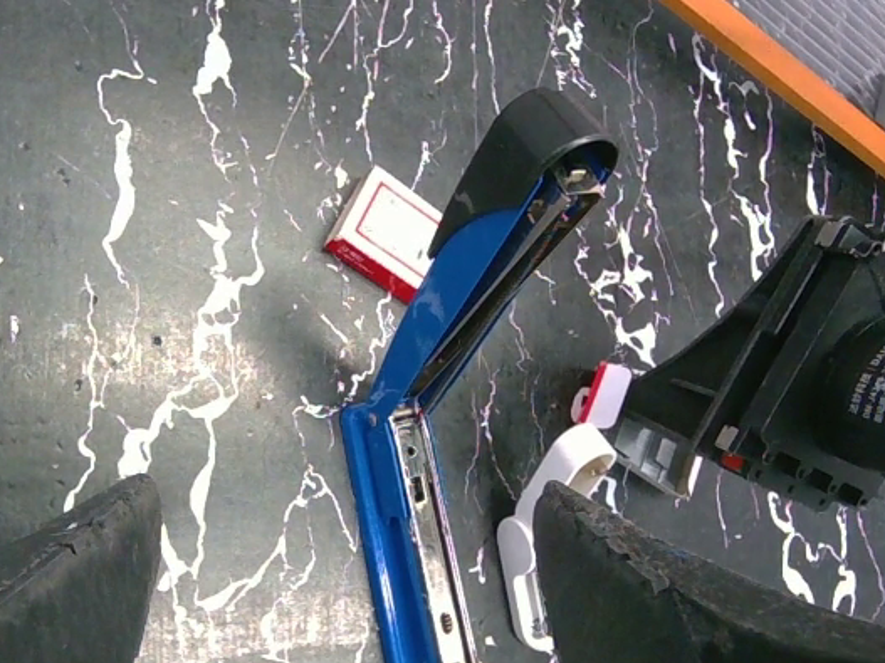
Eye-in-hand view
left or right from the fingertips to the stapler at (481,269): Right
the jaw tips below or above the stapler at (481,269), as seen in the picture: Below
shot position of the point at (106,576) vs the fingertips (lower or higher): Lower
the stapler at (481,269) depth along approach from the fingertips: 84mm
